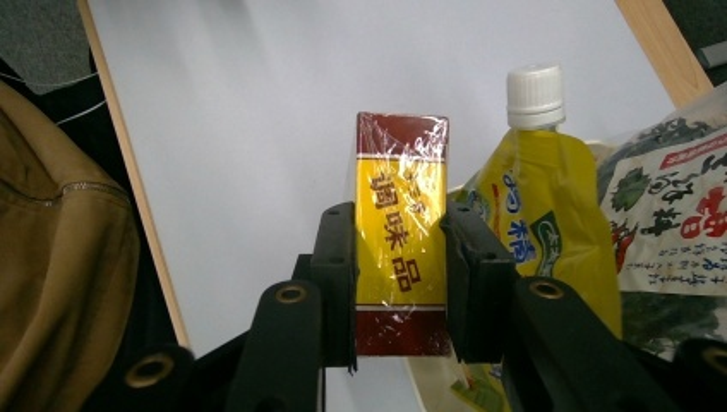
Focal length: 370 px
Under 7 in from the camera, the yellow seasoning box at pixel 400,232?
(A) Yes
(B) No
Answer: A
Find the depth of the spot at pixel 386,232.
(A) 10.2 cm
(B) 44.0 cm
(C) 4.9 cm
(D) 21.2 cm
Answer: A
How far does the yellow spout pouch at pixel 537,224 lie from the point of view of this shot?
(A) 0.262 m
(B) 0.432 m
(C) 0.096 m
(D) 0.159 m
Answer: D
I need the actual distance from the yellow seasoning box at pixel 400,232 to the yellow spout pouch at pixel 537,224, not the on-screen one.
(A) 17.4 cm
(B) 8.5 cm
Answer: B
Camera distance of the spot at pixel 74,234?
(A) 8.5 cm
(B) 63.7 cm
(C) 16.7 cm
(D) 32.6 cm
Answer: D
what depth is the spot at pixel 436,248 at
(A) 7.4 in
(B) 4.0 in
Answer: B
